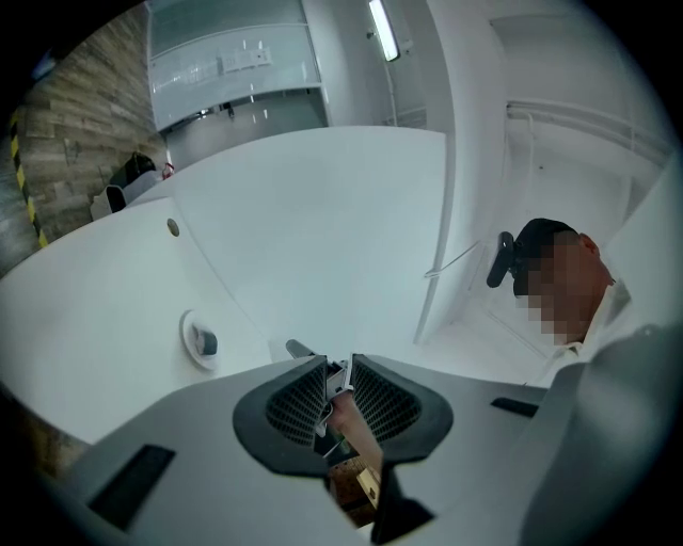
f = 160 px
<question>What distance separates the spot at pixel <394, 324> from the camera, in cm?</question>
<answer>About 144.4 centimeters.</answer>
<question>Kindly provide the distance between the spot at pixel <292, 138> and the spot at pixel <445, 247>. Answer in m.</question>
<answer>About 1.263 meters.</answer>
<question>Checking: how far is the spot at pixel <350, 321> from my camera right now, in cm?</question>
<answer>About 109.3 centimeters.</answer>
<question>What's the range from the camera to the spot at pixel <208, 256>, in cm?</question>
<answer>About 50.7 centimeters.</answer>
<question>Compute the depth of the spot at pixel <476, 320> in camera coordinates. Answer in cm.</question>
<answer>About 199.0 centimeters.</answer>
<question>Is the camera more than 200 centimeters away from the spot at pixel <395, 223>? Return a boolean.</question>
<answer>False</answer>
